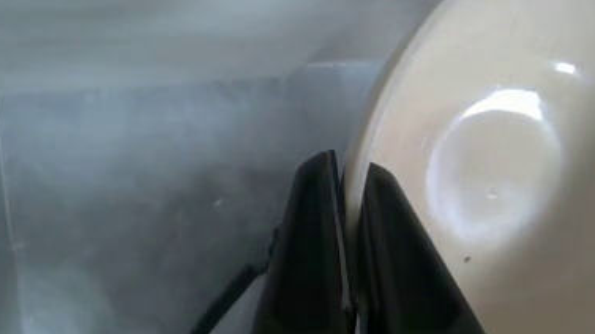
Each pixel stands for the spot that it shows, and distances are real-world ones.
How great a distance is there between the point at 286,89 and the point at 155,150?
0.778ft

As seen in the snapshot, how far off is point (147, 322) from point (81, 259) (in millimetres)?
144

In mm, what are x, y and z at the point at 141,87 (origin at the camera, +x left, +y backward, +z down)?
(240, -807, -122)

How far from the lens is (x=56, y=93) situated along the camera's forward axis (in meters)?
0.77

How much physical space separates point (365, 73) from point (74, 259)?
56.7 cm

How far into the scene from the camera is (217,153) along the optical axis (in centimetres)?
84.2

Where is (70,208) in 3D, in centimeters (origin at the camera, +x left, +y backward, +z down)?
(34.5, -78.5, 6.4)

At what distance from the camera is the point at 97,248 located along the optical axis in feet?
2.60

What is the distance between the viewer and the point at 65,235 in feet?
2.57

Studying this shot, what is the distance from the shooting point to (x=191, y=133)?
2.725 feet

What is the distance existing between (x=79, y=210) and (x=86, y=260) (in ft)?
0.26

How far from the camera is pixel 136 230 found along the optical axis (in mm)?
809

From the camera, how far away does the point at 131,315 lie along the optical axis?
31.83 inches

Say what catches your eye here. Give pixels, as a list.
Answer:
- cream bowl [592,194]

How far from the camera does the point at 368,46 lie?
77.8cm
